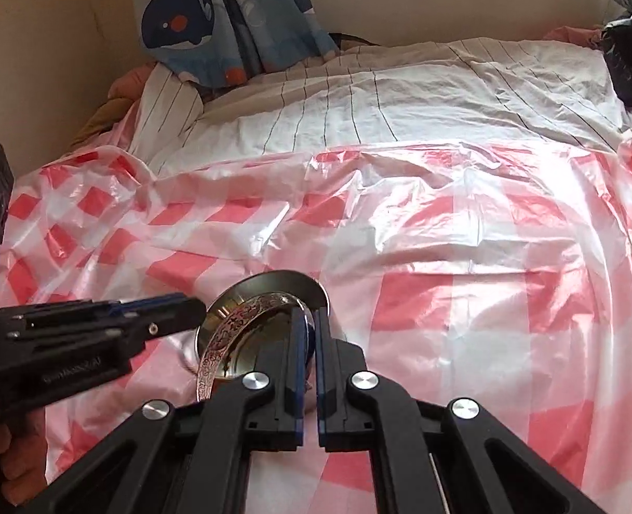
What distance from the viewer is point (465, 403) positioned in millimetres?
71

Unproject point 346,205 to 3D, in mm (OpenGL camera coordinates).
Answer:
(32, 53, -327)

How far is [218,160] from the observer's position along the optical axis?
0.56 meters

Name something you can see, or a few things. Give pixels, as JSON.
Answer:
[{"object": "silver bangle", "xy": [230, 334]}]

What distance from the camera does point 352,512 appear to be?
133mm

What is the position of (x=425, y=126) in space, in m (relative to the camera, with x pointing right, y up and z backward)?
(0.177, 0.209, -0.464)

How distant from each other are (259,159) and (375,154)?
178 mm

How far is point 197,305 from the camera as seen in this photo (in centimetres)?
17.7

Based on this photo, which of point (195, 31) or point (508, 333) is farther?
point (195, 31)

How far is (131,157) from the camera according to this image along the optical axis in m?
0.51

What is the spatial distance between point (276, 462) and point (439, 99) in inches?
24.04

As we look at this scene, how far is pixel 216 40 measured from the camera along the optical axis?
702 millimetres

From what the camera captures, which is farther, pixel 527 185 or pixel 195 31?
pixel 195 31

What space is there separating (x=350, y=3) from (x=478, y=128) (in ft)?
2.10

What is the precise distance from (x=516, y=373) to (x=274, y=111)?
667mm

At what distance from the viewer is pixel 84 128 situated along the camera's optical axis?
65.7 cm

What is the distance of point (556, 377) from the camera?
139mm

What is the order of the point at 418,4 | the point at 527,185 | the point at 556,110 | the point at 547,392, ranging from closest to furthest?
the point at 547,392 < the point at 527,185 < the point at 556,110 < the point at 418,4
